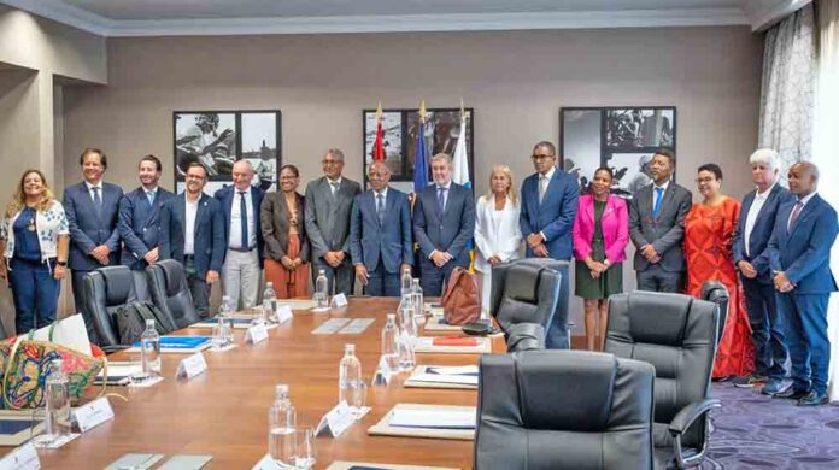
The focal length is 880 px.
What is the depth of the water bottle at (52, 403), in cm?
237.9
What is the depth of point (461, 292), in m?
4.33
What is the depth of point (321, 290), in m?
5.14
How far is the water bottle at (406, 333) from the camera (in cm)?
354.7
